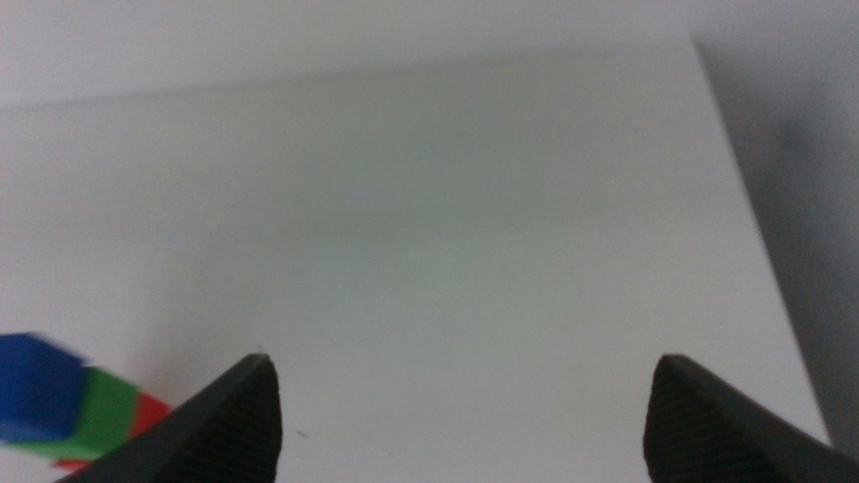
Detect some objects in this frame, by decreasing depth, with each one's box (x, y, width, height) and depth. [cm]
1. green block: [11, 368, 126, 92]; 38.8 cm
2. blue block: [0, 334, 85, 109]; 34.6 cm

